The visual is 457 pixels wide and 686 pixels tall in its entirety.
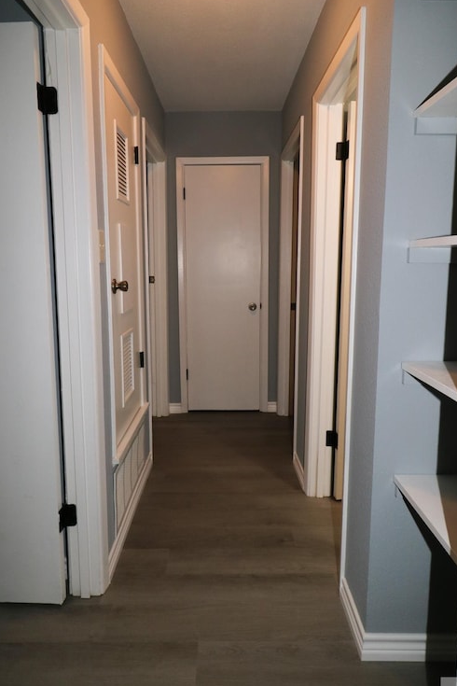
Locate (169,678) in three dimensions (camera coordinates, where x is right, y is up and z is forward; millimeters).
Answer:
(-183, -1012, 1331)

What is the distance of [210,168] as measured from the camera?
3.03m

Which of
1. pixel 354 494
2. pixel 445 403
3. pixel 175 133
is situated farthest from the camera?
pixel 175 133

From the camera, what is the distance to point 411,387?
119 centimetres

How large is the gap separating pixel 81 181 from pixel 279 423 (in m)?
2.46

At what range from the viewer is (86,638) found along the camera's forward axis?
1.46 metres

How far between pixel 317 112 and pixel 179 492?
6.94ft

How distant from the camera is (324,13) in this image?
1653 millimetres

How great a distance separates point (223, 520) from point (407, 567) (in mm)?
968

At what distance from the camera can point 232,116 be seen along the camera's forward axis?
2.94 metres

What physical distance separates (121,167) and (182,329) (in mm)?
1663

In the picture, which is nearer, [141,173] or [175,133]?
[141,173]

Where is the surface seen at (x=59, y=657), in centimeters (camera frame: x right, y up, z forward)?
(-55, -100, 139)

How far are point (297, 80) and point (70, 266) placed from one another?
1920 mm

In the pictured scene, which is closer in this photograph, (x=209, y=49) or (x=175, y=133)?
(x=209, y=49)

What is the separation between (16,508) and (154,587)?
24.6 inches

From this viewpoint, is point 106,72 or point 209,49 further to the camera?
point 209,49

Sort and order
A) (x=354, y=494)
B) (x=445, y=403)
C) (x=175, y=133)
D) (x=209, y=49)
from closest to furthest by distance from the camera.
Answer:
(x=445, y=403) → (x=354, y=494) → (x=209, y=49) → (x=175, y=133)

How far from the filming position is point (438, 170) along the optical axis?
1.08 metres

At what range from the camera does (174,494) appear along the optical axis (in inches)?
90.5

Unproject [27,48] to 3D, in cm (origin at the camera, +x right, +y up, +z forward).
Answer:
(-63, 92, 114)

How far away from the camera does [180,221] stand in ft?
10.2

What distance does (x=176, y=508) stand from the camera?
2.17 meters
